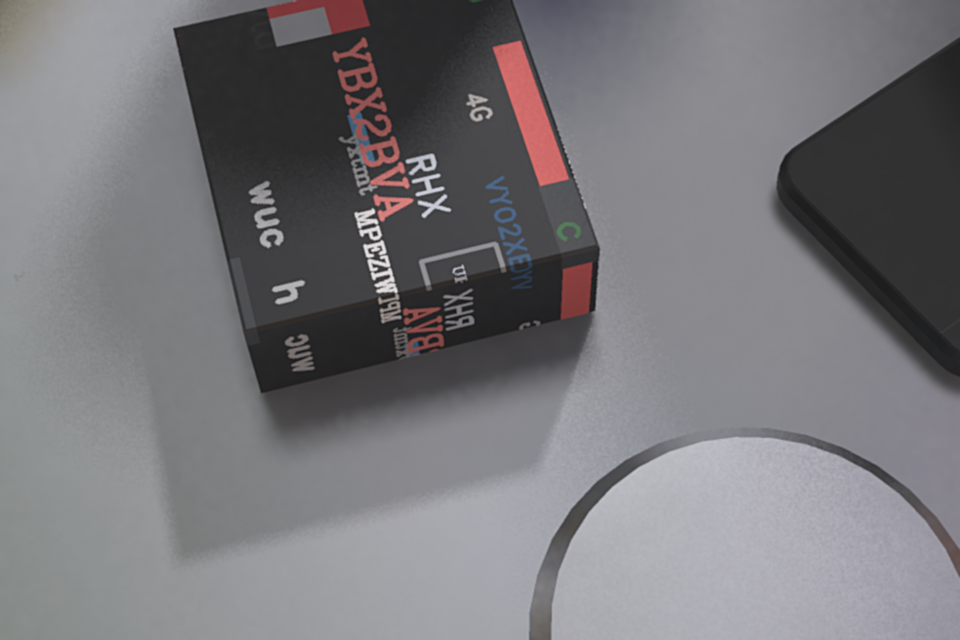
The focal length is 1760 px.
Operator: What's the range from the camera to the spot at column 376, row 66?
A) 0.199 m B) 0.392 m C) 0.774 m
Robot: B
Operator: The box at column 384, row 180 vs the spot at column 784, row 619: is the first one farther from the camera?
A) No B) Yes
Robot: B
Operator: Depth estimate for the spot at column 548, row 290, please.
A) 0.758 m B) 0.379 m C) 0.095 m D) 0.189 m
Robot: B
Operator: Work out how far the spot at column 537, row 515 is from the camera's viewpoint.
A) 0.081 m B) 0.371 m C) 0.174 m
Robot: B
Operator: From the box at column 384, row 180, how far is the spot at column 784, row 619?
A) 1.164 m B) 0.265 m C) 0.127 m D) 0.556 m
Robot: C
